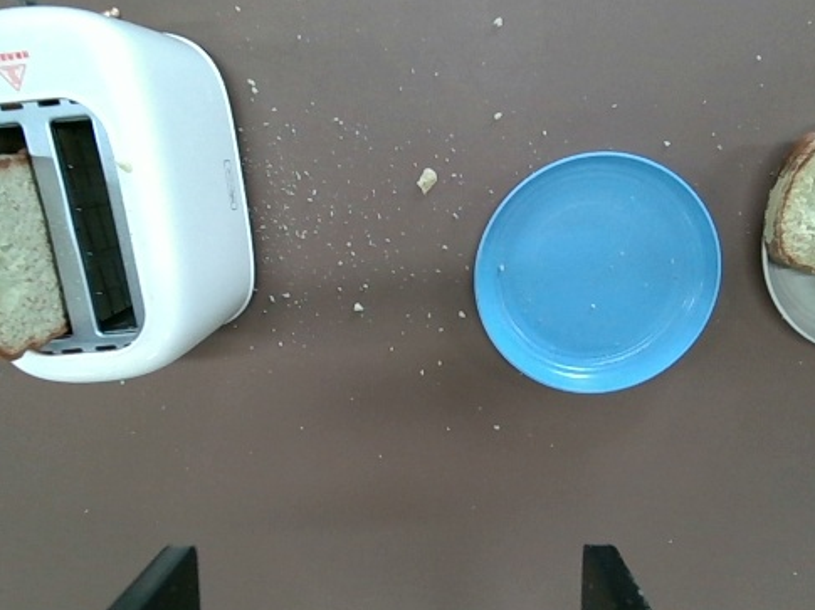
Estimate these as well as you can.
Input: Suppose a camera move to centre the toaster is too large. Which side of centre will the toaster end up on, right or left?
Output: right
Input: If the gripper's lateral error is its position minus the toaster's, with leftward positive in the camera view, is that error positive or negative?
Output: negative
Input: Suppose the robot wants the blue plate seen at (599, 256) dead centre in its view. Should it rotate the camera right or left?
Output: right
